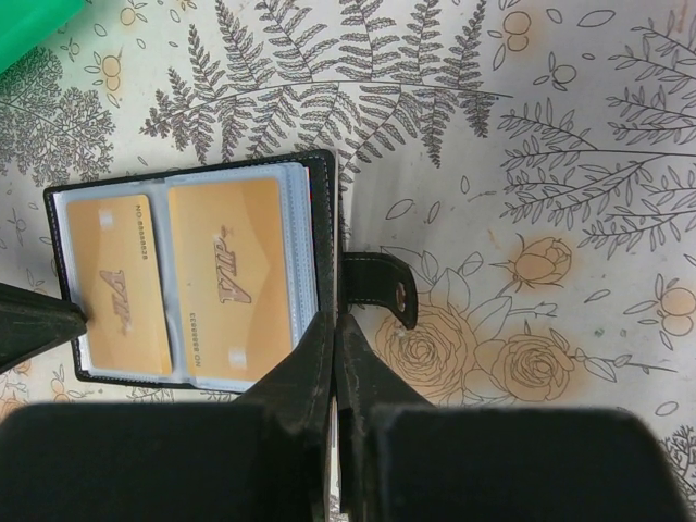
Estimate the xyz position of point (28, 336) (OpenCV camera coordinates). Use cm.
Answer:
(-15.0, 3.6, 21.6)

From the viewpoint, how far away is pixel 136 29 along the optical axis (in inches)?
8.46

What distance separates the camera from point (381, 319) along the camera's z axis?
193mm

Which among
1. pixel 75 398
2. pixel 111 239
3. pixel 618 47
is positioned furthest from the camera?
pixel 75 398

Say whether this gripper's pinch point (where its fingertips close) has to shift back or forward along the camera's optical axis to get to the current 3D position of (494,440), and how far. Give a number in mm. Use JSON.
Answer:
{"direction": "back", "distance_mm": 117}

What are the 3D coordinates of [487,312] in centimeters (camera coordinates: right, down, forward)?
(5.3, 2.0, 17.8)

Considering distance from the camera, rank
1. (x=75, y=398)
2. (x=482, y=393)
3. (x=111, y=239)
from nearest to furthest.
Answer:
(x=482, y=393) < (x=111, y=239) < (x=75, y=398)

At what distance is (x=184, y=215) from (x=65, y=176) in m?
0.090

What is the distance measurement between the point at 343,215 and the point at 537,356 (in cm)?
9.2

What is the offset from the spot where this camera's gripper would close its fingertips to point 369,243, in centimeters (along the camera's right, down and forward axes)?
(1.2, -2.7, 4.1)

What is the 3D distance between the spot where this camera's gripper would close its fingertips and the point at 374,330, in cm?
4.8

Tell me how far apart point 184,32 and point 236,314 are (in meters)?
0.127

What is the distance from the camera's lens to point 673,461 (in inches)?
6.44

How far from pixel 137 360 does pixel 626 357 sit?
207mm

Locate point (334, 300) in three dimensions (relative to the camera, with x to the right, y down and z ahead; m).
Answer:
(-0.005, 0.016, 0.188)

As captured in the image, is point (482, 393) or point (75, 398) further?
point (75, 398)

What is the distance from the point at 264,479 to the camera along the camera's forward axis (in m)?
0.037

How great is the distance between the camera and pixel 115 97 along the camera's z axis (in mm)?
223

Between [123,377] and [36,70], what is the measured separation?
6.46 inches

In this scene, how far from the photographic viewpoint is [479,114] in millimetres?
171

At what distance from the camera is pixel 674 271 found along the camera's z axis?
6.18 inches

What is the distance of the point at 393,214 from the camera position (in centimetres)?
18.6

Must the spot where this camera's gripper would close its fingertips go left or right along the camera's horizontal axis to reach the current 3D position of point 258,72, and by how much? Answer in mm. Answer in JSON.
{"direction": "left", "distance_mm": 34}

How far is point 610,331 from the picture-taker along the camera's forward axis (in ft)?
0.543

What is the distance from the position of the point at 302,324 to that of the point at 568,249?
103 mm

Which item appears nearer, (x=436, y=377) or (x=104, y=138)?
(x=436, y=377)
